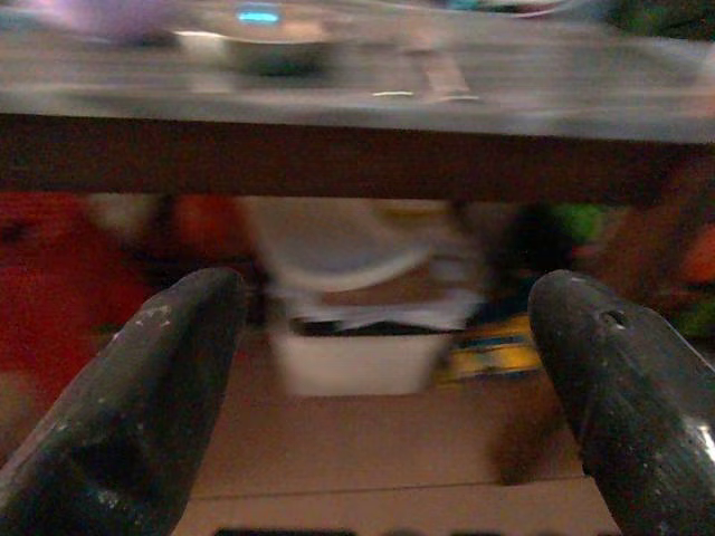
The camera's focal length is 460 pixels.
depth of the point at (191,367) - 0.072 meters
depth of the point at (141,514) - 0.063 meters
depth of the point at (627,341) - 0.070 meters
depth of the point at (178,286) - 0.082 meters
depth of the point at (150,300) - 0.077 meters
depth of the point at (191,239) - 0.900 meters
